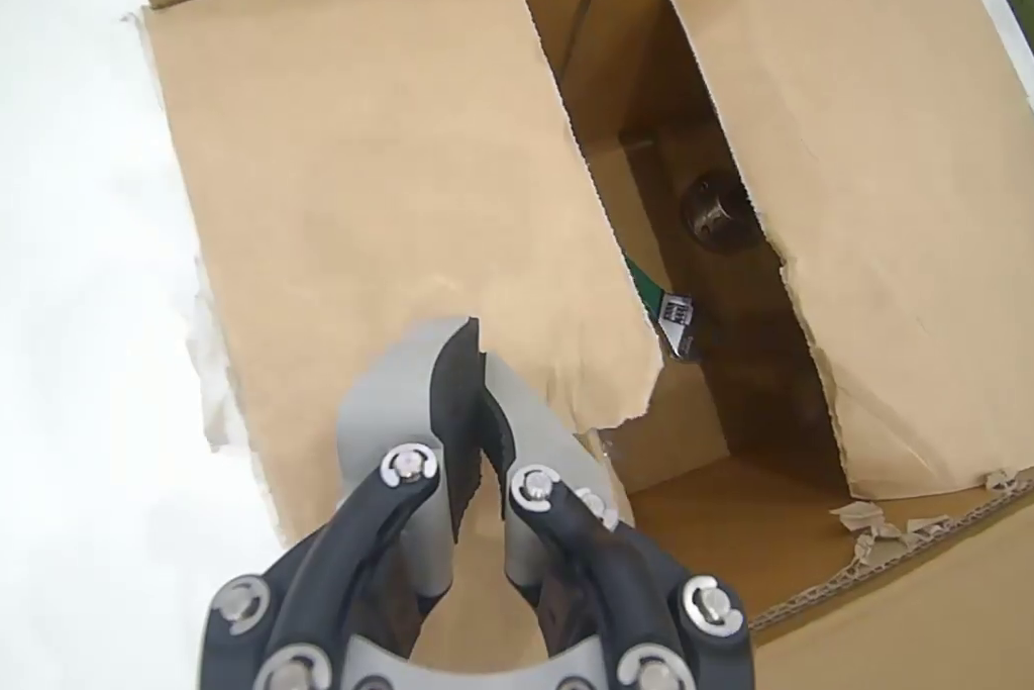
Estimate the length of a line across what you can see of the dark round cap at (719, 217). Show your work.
Physical span ≈ 5.5 cm
Edge pixels: (704, 175), (733, 252)
Apparent span = sqrt((733 - 704)^2 + (252 - 175)^2) = 82 px
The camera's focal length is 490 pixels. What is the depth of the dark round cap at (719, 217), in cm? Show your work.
Distance from the camera = focal length * physical span / apparent span = 490 * 5.5 / 82 = 32.9 cm
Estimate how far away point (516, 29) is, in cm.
16.2
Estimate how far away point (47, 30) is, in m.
0.291
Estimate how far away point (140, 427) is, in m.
0.274
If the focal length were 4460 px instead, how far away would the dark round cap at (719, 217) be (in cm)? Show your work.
Distance from the camera = focal length * physical span / apparent span = 4460 * 5.5 / 82 = 299.1 cm
